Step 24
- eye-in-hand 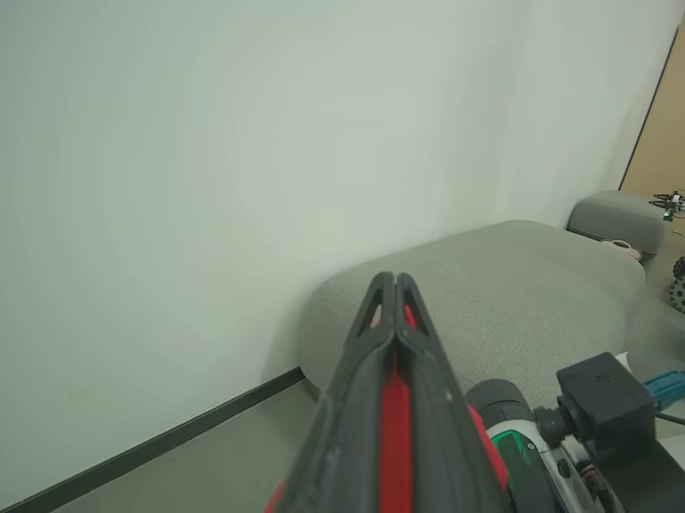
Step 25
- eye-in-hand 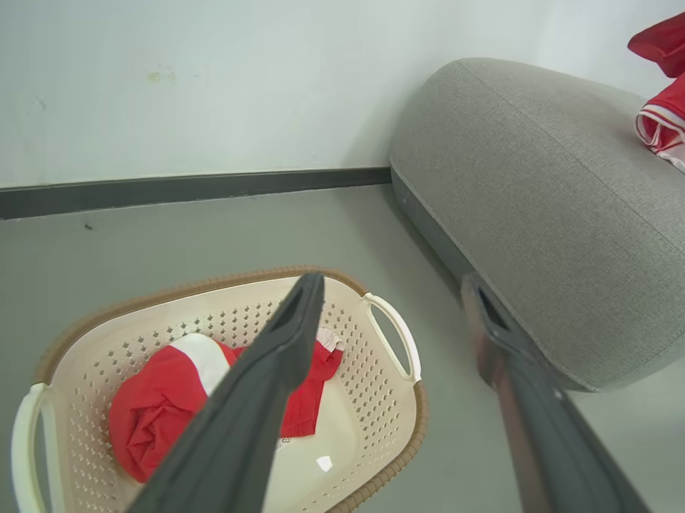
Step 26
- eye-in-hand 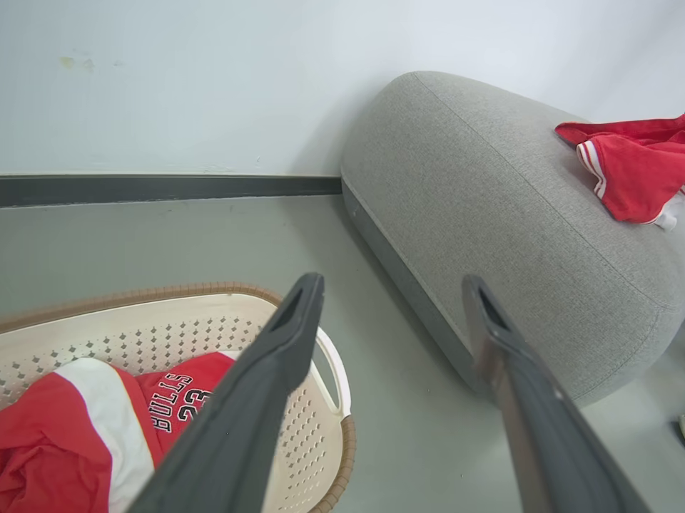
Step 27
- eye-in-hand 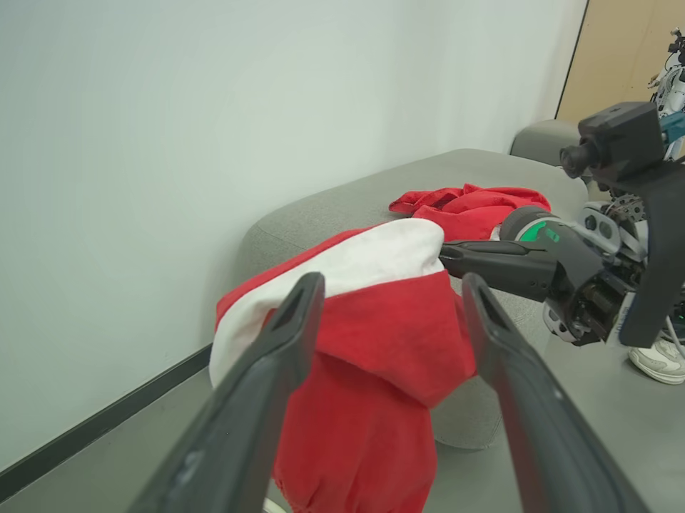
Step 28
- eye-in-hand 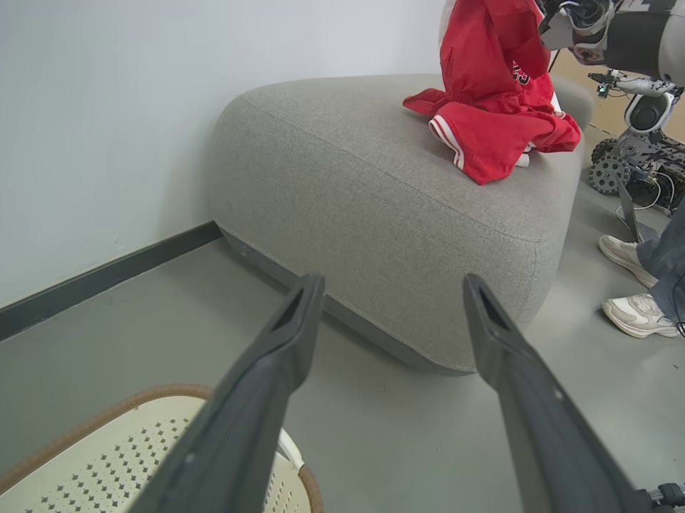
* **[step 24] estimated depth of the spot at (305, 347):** 739 millimetres.
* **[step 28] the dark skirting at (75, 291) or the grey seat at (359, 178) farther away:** The dark skirting.
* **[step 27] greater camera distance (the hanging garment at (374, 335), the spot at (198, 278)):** The spot at (198, 278).
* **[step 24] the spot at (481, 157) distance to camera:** 1079 millimetres.
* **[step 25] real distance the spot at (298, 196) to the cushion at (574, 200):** 476 millimetres.
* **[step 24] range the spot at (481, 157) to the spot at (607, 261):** 510 millimetres.
